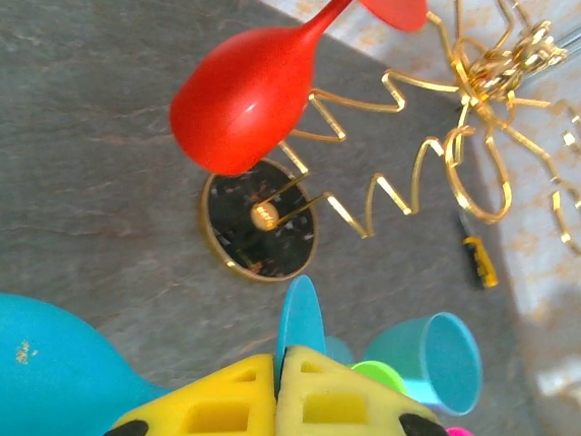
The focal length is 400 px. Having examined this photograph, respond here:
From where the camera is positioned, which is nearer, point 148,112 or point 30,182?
point 30,182

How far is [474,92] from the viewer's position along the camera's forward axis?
265 mm

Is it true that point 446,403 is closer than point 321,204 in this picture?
Yes

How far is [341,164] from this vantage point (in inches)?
24.33

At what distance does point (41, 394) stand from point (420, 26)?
0.216m

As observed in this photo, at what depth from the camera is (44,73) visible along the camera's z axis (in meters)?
0.394

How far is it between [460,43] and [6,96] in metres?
0.391

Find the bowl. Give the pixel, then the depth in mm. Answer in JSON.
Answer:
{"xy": [30, 384], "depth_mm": 113}

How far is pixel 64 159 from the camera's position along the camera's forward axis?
14.84 inches

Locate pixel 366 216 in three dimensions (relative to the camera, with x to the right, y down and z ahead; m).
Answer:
(0.113, -0.001, 0.603)

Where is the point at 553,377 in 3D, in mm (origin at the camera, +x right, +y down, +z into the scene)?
(489, 297, 747)

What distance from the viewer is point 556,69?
0.818 meters

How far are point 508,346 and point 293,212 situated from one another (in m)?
0.510

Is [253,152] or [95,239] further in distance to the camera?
[95,239]

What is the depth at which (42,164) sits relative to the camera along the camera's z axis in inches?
14.32

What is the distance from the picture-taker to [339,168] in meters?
0.611

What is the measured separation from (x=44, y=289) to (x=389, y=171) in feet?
1.760

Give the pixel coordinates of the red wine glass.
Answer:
[249, 100]

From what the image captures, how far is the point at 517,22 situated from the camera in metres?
0.750
